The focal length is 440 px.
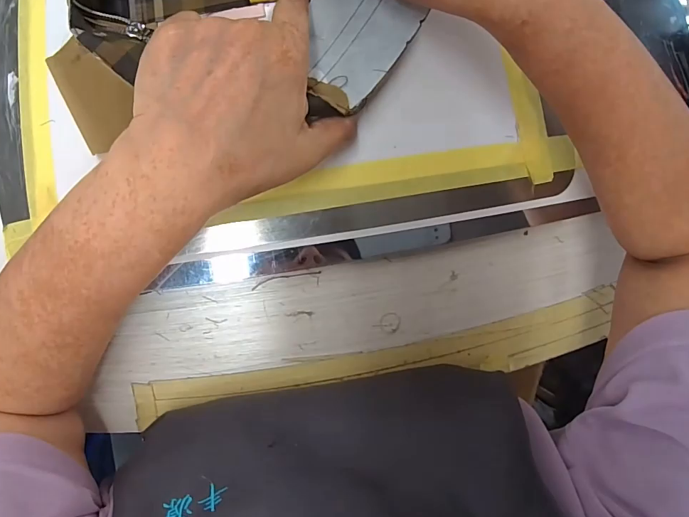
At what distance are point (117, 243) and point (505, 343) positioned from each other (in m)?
0.275

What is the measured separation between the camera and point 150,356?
279 mm

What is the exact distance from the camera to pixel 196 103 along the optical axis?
178 millimetres

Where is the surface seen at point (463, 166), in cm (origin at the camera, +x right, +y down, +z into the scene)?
(7.8, -5.7, 27.0)

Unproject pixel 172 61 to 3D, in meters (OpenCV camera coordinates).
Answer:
(-0.076, -0.090, 0.174)

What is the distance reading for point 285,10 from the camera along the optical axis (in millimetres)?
198

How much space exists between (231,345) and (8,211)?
0.596ft

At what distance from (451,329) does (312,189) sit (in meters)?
0.144

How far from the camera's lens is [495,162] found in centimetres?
27.3

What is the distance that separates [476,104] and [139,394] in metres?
0.307

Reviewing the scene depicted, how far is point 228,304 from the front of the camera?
0.925 feet

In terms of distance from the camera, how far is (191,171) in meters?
0.182

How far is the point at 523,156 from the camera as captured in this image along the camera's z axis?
0.276m

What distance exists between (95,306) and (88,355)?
0.046 meters

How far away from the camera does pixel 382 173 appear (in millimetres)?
263

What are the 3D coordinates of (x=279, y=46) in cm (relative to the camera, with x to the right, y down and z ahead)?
(-2.7, -9.7, 18.3)

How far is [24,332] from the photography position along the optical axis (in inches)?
7.11
